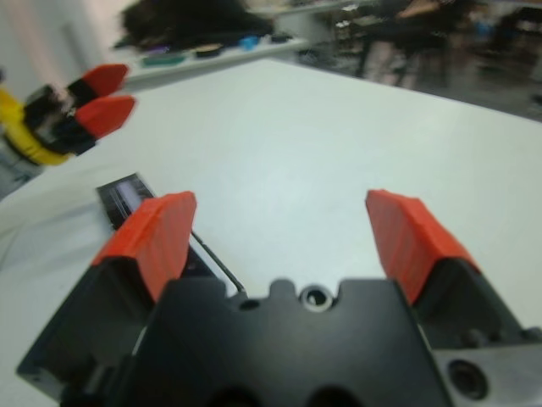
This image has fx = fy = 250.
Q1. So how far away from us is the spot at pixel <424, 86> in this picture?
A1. 242.2 centimetres.

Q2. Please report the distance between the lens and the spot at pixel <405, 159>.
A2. 34.9 centimetres.

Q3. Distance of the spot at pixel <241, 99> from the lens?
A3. 57.7 centimetres.

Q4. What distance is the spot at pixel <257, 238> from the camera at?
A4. 26.1 centimetres.

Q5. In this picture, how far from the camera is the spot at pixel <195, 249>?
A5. 23.0 centimetres.

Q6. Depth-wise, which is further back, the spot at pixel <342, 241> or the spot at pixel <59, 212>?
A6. The spot at pixel <59, 212>.

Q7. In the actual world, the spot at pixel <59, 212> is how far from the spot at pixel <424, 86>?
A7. 298.1 centimetres.

